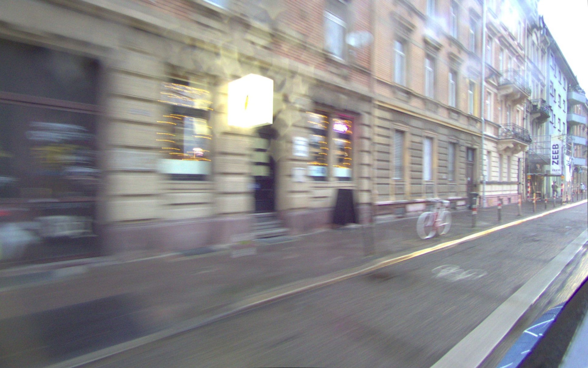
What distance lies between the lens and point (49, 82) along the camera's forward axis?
16.7ft

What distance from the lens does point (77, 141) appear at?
212 inches

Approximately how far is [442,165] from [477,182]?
201 inches

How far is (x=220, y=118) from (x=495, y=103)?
19.5 m

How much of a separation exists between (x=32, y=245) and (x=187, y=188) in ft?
8.81

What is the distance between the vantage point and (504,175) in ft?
68.6

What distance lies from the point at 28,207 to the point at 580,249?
1105cm

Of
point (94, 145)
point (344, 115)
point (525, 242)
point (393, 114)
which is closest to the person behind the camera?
point (94, 145)

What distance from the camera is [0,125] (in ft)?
15.5

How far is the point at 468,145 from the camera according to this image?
55.6 ft

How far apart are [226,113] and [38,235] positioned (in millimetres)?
4036

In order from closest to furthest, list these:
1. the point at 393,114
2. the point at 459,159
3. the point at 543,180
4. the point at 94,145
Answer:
the point at 94,145 < the point at 393,114 < the point at 459,159 < the point at 543,180

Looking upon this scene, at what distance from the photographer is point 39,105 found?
5017 millimetres

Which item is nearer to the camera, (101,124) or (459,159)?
(101,124)

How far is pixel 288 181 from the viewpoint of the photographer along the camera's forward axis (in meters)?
8.25

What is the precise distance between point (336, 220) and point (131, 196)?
557cm

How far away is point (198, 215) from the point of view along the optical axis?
261 inches

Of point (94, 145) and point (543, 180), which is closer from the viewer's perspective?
point (94, 145)

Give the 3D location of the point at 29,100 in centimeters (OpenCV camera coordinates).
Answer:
(-424, -125, 495)

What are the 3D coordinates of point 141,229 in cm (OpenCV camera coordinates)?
(-275, 88, 562)

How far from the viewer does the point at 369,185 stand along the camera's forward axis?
10422 mm

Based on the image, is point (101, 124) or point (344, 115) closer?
point (101, 124)

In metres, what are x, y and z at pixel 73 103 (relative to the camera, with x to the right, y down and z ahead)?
(-3.80, -1.30, 5.31)
